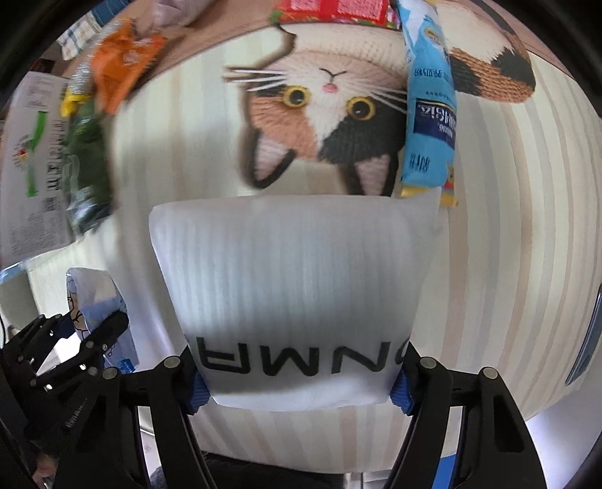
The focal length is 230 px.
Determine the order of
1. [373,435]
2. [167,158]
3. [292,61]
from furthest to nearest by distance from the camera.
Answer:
[373,435] → [167,158] → [292,61]

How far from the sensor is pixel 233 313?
0.221ft

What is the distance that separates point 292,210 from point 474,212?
0.308 feet

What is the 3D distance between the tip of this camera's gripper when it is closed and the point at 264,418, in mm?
100

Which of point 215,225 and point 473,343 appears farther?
point 473,343

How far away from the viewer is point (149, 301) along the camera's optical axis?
0.143 m

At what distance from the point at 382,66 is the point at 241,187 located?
97mm

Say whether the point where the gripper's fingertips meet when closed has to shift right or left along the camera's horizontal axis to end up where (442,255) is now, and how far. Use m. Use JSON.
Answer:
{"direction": "right", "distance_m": 0.069}

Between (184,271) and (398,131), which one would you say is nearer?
(184,271)

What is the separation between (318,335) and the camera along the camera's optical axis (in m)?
0.069

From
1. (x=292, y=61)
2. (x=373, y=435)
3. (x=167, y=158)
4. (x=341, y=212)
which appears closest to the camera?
(x=341, y=212)

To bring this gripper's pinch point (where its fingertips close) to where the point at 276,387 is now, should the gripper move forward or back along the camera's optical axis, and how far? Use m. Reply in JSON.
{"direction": "back", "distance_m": 0.054}

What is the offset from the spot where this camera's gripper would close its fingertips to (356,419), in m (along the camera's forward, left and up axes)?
(0.004, -0.039, -0.083)

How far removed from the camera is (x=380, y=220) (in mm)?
62

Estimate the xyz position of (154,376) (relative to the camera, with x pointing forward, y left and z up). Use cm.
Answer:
(6.3, 5.3, -4.5)

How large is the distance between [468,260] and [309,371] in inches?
3.70

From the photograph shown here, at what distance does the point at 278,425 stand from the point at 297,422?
0.057ft

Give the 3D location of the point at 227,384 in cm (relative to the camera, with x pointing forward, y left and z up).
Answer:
(7.7, 2.8, -5.0)

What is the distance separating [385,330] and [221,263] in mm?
54

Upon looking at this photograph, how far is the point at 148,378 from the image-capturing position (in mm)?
62

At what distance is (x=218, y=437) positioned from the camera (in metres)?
0.173

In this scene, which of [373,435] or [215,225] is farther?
[373,435]

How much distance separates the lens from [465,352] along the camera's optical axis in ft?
0.352

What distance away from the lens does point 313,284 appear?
0.065 m

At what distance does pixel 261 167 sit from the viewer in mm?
107

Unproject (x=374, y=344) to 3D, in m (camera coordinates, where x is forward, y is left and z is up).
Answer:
(0.070, -0.024, -0.030)
